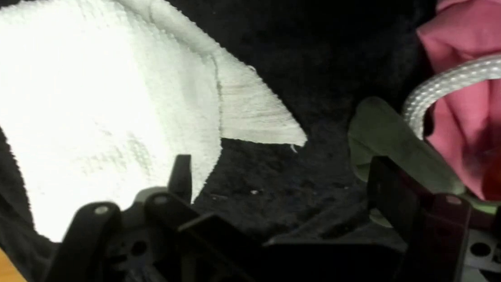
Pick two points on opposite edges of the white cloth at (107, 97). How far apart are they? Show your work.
Real size: about 14.6 cm
Endpoints: (10, 146), (217, 43)
Size in pixels = sqrt((217 - 10)^2 + (146 - 43)^2) = 231 px
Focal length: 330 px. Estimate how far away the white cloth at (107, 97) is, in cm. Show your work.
Distance = focal length * real size / size in pixels = 330 * 14.6 / 231 = 20.9 cm
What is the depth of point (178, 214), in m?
0.11
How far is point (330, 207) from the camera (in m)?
0.28
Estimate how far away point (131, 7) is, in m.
0.20
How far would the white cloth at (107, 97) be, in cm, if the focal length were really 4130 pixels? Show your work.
Distance = focal length * real size / size in pixels = 4130 * 14.6 / 231 = 261.0 cm
